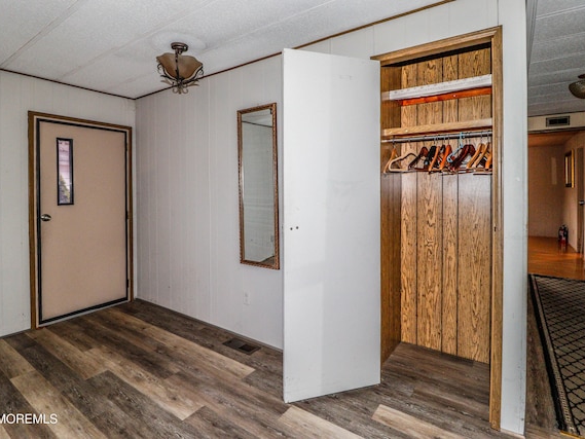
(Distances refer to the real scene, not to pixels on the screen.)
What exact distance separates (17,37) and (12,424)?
2.65 metres

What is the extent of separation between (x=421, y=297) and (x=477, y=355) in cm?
58

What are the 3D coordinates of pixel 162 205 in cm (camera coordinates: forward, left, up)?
(389, 150, 17)

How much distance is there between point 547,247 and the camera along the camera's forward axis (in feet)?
26.1

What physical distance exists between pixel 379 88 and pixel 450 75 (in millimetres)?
732

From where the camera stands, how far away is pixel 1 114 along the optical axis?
122 inches

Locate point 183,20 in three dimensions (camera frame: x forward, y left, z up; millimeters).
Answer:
(2294, 745, 1361)

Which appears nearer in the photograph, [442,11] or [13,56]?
[442,11]

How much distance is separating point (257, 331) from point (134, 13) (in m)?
2.61

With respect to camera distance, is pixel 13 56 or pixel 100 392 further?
pixel 13 56

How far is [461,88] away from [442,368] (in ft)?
6.57

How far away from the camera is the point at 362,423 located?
1980mm

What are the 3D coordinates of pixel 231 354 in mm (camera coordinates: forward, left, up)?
(2835, 511, -1131)

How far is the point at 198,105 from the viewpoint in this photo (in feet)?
11.4

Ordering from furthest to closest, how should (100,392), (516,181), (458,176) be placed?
(458,176)
(100,392)
(516,181)

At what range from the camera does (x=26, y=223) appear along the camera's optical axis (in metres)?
3.27

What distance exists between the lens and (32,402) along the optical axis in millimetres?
2146

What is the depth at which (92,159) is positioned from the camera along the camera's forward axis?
12.3ft

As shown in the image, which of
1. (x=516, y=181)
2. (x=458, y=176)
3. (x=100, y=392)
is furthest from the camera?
(x=458, y=176)

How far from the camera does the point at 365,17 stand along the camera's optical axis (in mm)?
2317

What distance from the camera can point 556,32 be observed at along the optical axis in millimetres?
2518

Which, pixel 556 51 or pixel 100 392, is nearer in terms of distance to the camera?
pixel 100 392

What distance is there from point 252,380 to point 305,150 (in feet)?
5.46
